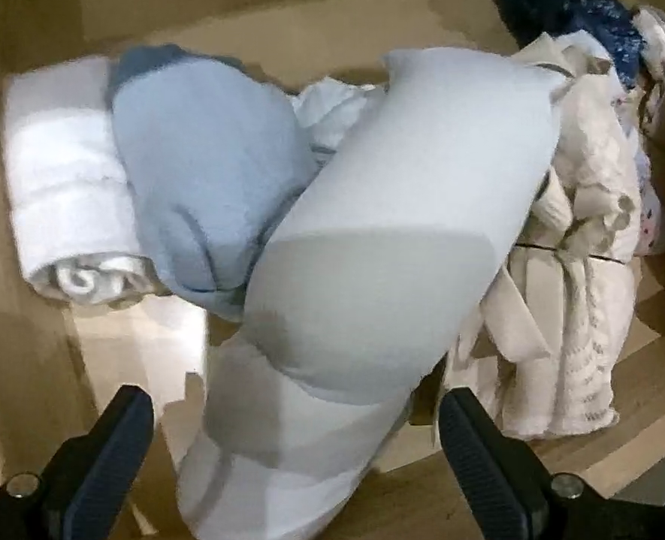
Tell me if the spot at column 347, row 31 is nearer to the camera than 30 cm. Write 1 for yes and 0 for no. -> 1
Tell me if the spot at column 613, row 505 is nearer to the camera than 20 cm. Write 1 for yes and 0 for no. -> 1
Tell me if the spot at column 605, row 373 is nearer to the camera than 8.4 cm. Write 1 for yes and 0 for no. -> 0
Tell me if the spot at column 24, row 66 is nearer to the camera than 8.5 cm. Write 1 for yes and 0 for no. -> 0
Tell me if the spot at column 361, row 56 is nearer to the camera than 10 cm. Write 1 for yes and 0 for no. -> 0
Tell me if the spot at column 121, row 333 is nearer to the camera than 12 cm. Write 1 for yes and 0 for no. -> 0
